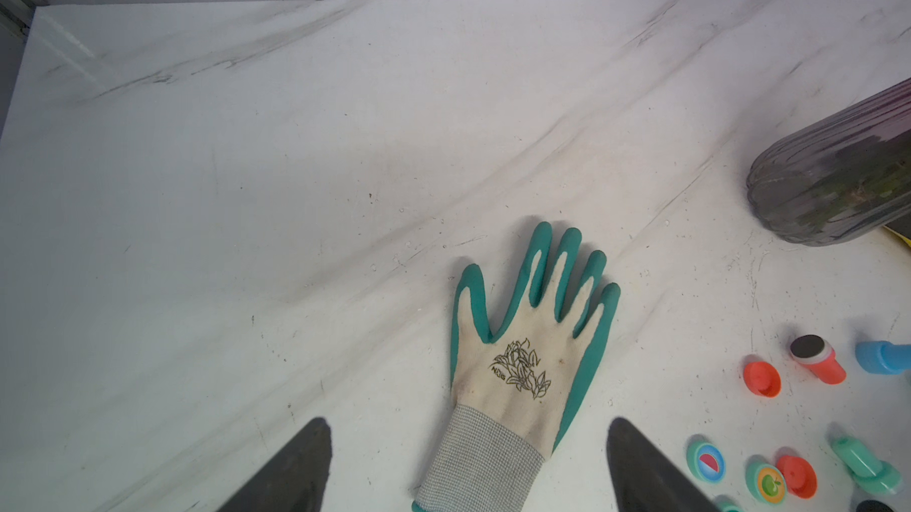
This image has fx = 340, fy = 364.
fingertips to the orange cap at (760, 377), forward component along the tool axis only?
around 6 inches
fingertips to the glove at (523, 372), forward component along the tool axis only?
around 5 inches
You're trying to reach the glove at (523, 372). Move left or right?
right
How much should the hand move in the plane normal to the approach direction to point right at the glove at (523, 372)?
right by 1 inch, down by 4 inches
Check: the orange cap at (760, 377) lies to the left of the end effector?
no
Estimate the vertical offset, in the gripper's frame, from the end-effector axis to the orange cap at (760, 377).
down by 5 inches
